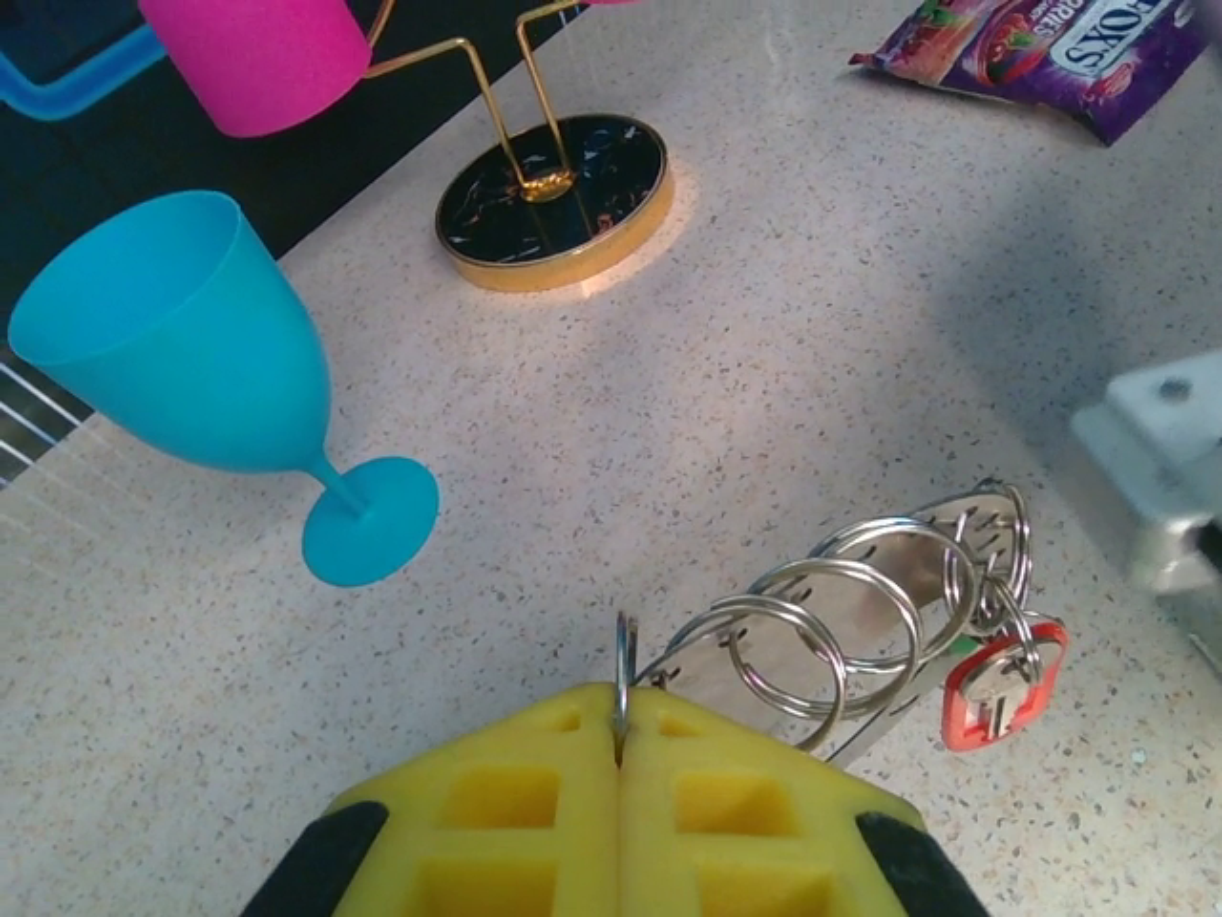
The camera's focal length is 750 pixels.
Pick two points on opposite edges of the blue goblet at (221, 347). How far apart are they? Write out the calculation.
Real size ≈ 18.2 cm
Edge pixels: (76, 241), (439, 508)
Size in the image = √((439 - 76)² + (508 - 241)²) = 451 px
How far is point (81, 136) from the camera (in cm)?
43.4
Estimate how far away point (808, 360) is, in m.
0.361
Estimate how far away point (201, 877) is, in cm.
29.2
